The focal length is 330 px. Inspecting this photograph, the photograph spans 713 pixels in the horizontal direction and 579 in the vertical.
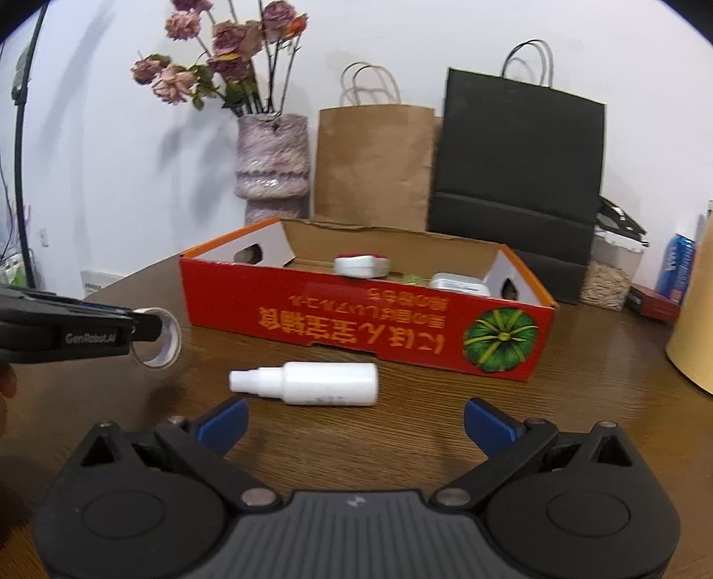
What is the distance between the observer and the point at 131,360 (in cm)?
24.3

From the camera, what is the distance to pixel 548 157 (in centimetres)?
37.6

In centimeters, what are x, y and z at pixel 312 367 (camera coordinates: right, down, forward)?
(-3.0, 3.0, 21.4)

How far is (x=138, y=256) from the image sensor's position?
0.804 meters

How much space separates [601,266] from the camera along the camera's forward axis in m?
0.419

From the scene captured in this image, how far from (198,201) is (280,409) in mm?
663

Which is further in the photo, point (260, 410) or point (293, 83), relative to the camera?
point (293, 83)

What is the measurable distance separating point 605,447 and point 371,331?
0.205 meters

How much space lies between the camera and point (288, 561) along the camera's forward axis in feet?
0.129

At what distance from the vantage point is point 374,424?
0.685 feet

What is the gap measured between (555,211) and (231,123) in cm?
64.5

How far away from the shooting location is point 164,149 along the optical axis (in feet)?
2.107

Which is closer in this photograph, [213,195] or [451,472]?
[451,472]

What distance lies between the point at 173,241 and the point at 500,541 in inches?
35.38

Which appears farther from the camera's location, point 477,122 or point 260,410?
point 477,122

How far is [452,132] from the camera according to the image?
0.404m

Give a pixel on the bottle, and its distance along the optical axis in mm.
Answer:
(321, 383), 206 mm

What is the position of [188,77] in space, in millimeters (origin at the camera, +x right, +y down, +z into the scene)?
(-273, -393, 371)
